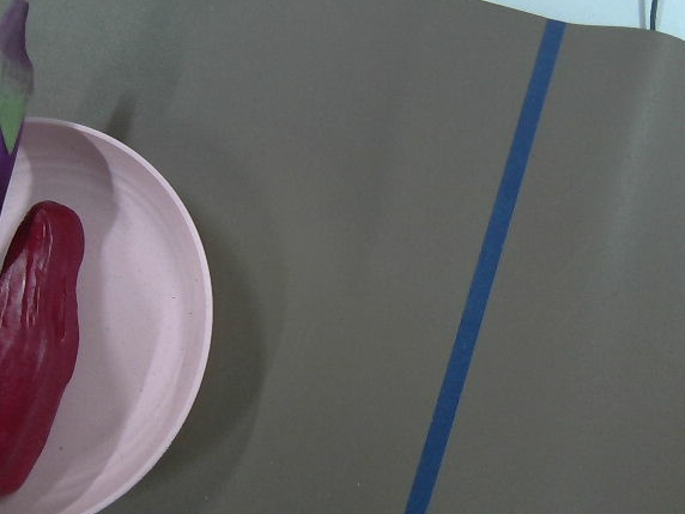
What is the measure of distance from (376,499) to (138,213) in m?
0.186

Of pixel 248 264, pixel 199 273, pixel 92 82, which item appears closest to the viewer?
pixel 199 273

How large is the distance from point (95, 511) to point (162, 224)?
0.135m

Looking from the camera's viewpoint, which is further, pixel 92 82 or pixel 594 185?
pixel 92 82

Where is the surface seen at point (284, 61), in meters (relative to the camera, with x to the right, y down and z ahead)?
(-0.032, -0.107, 0.304)

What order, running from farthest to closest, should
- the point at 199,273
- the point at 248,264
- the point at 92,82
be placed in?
the point at 92,82 > the point at 248,264 > the point at 199,273

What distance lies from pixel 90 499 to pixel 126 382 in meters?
0.054

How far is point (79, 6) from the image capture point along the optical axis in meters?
0.317

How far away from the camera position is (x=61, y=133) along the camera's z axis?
278mm

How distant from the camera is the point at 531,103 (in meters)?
0.291

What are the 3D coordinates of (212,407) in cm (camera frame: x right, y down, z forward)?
(-6.5, 7.6, 27.9)

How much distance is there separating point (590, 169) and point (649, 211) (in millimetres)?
35

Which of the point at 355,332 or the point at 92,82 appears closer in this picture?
the point at 355,332

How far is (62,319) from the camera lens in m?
0.261

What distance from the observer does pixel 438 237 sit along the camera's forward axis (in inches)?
11.17

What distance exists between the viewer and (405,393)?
0.898 feet

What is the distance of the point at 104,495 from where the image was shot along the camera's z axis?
25.2cm

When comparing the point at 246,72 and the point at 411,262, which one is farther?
the point at 246,72

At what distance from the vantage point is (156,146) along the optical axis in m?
0.301

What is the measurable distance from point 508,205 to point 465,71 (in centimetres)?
7.6

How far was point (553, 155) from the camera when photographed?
0.286 m

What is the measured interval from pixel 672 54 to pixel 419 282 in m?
0.179

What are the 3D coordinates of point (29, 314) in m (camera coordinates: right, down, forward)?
(-0.141, 0.026, 0.251)
